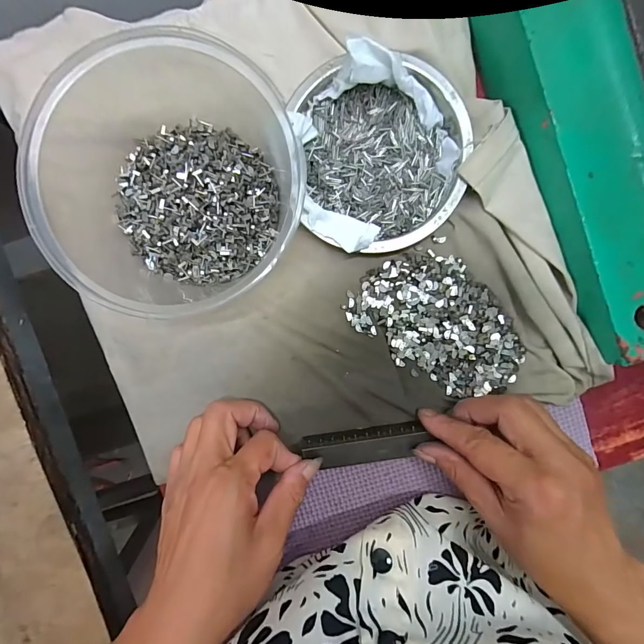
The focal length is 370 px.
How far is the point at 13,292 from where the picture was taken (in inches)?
11.21

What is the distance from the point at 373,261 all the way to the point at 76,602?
0.30 metres

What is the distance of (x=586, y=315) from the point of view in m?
0.24

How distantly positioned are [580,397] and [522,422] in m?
0.10

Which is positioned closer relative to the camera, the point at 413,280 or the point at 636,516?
the point at 413,280

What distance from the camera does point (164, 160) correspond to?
234mm

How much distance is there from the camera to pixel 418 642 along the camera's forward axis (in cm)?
18.3

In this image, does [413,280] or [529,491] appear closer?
[529,491]

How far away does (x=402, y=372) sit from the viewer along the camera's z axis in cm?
26.0

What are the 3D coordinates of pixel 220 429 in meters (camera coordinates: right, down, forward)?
(-0.062, 0.065, 0.225)

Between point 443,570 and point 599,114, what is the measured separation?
0.27 metres

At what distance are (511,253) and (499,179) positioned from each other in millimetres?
47

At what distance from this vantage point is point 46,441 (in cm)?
24.5

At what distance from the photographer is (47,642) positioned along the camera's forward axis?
0.24 meters

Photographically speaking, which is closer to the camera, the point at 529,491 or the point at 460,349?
the point at 529,491

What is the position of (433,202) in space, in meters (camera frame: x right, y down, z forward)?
(0.076, -0.081, 0.252)

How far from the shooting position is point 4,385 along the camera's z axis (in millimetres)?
233

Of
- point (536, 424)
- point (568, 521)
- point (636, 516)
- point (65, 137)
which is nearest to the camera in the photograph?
point (568, 521)

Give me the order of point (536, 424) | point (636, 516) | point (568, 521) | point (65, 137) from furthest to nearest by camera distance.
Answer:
point (636, 516), point (65, 137), point (536, 424), point (568, 521)

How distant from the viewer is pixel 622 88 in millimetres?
203

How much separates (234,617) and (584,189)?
0.30m

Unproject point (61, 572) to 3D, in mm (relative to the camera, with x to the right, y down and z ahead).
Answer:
(-167, 161, 239)

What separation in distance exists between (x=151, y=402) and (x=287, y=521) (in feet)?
0.42
